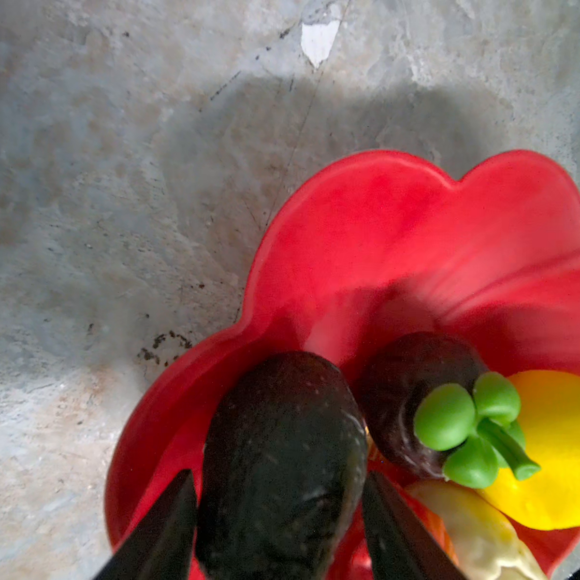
- Would it be wrong to deny that the green cap at pixel [444, 418] is to the right of the dark avocado at pixel [282, 451], from the camera's perspective?
- yes
- Counting the green cap at pixel [444, 418] and the dark avocado at pixel [282, 451], how many lie further left in the image than the dark avocado at pixel [282, 451]: one or none?
- none
